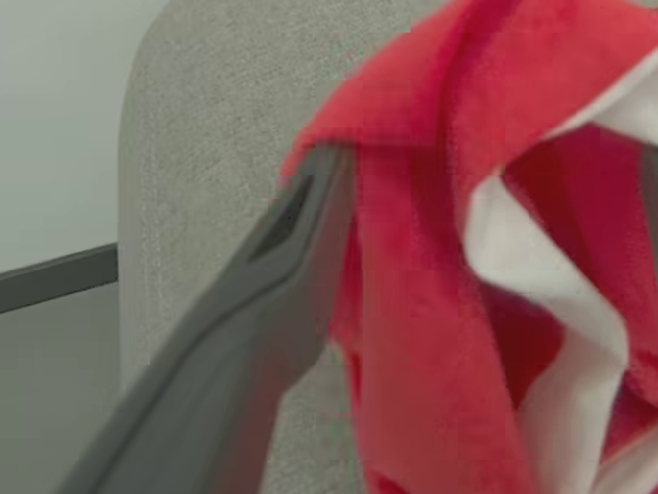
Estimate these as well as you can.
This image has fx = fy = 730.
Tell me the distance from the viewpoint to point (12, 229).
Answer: 0.565 meters
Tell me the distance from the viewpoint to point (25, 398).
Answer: 0.586 meters
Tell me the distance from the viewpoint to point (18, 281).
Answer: 0.606 meters
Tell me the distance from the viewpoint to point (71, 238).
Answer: 0.582 meters
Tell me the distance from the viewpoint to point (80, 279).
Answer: 0.616 meters
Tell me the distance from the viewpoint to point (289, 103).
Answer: 0.229 meters
